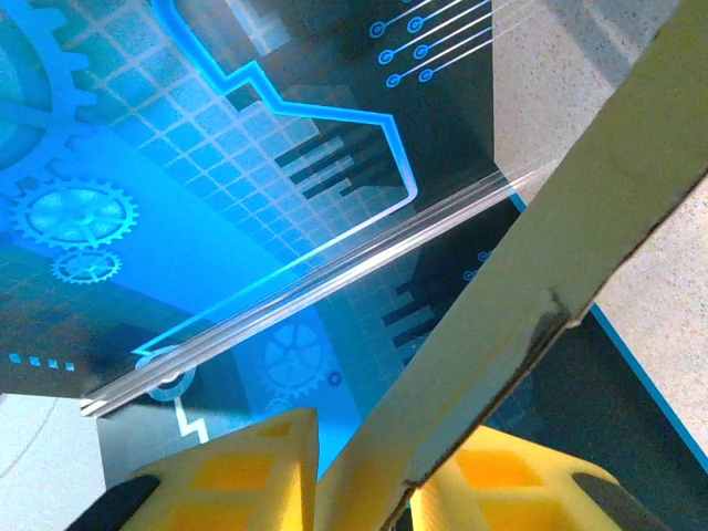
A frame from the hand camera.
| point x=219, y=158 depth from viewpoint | 19.7 inches |
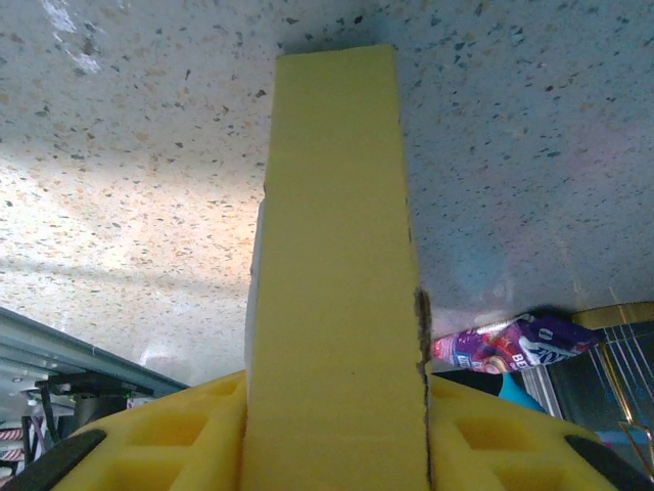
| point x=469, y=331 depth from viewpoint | 17.8 inches |
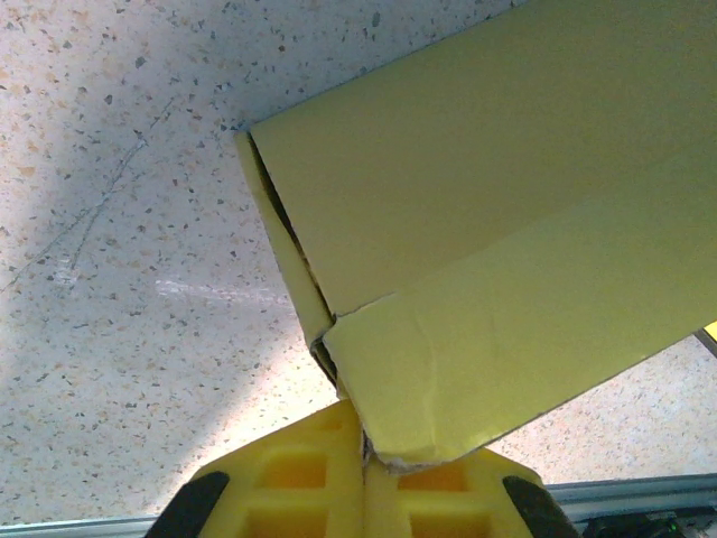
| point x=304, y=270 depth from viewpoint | 4.0 inches |
